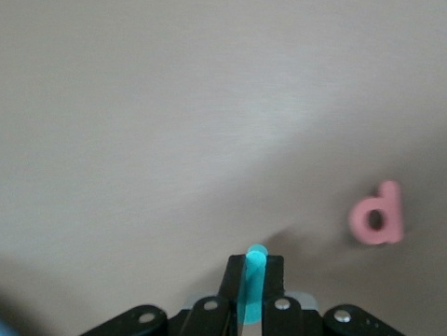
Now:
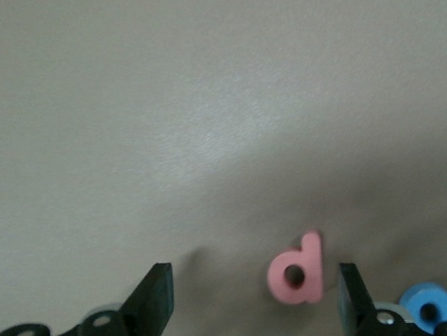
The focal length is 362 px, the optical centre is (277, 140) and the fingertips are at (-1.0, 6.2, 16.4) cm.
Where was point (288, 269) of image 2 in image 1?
[370, 214]
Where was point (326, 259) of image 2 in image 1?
[404, 203]
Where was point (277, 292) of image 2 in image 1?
[359, 235]
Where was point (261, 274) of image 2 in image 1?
[344, 220]
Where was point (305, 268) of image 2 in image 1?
[386, 212]
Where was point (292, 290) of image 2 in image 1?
[374, 232]
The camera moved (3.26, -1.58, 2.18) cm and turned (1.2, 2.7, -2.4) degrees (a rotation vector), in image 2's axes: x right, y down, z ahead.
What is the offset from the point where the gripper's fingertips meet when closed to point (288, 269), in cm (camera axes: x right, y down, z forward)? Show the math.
In image 1: (370, 214)
Lens distortion: small
With the camera's turn undone = (370, 214) rotated by (-1.2, -2.7, 2.4) degrees = (349, 225)
Disparity in x = 349 - 288 = 61 px
Pixels from centre = 349 - 277 = 72 px
Depth = (focal length × move right - pixels from centre × move ahead) / disparity = (362 × 3.26 - 72 × 2.18) / 61 = (1180.12 - 156.96) / 61 = 1023.16 / 61 = 16.8 cm
Right of the camera = (x - centre x) × depth / focal length = (288 - 277) × 16.8 / 362 = 0.5 cm
Down from the camera = (y - centre y) × depth / focal length = (269 - 140) × 16.8 / 362 = 6.0 cm
From the fingertips = (right, down, depth) - fingertips = (0.5, 6.0, 16.8) - (-1.0, 6.2, 16.4) = (1.5, -0.2, 0.4) cm
Is that point where the fingertips would close? yes
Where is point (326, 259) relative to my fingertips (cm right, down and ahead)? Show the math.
In image 1: (404, 203)
Lens distortion: small
With the camera's turn undone = (404, 203) rotated by (-1.2, -2.7, 2.4) degrees = (383, 215)
Disparity in x = 383 - 326 = 57 px
Pixels from centre = 383 - 277 = 106 px
Depth = (focal length × move right - pixels from centre × move ahead) / disparity = (362 × 3.26 - 106 × 2.18) / 57 = (1180.12 - 231.08) / 57 = 949.04 / 57 = 16.6 cm
Right of the camera = (x - centre x) × depth / focal length = (326 - 277) × 16.6 / 362 = 2.2 cm
Down from the camera = (y - centre y) × depth / focal length = (259 - 140) × 16.6 / 362 = 5.5 cm
From the fingertips = (right, down, depth) - fingertips = (2.2, 5.5, 16.6) - (-1.0, 6.2, 16.4) = (3.2, -0.7, 0.2) cm
Is that point where the fingertips would close? maybe
